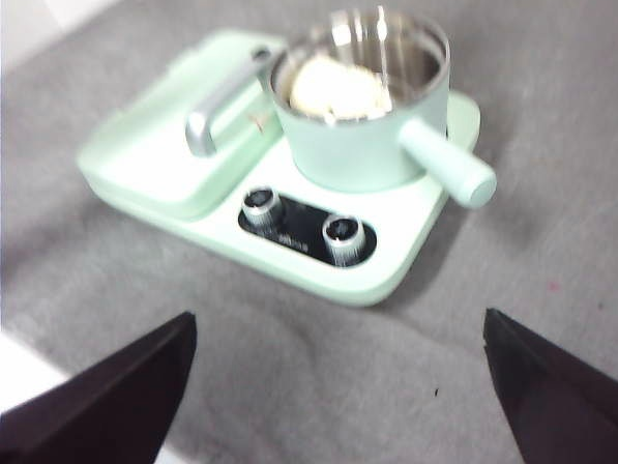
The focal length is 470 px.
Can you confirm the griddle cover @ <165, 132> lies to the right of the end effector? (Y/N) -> N
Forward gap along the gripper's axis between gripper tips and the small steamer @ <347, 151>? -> 264 millimeters
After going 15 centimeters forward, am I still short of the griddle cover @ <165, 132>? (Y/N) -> Y
